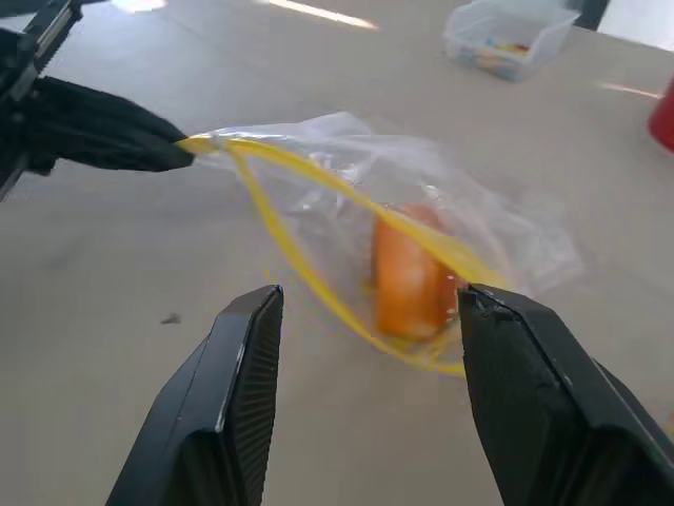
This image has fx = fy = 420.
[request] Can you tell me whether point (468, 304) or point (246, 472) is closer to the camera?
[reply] point (246, 472)
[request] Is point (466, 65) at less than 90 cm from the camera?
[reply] yes
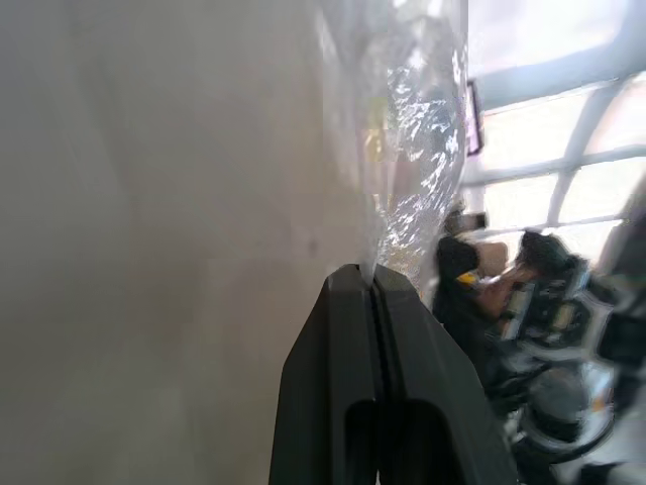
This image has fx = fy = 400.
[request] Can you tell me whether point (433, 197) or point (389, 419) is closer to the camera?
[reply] point (389, 419)
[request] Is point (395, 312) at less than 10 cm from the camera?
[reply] yes
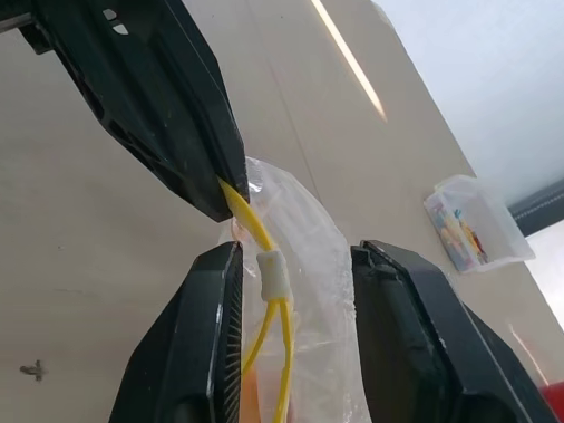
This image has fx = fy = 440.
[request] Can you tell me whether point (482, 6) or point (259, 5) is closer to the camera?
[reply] point (259, 5)
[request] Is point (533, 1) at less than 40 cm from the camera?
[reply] no
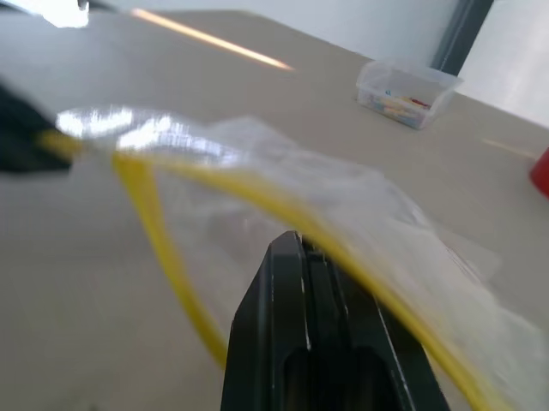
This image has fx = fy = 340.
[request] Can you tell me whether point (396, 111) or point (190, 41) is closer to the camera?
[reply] point (396, 111)
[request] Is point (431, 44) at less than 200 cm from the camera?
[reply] yes
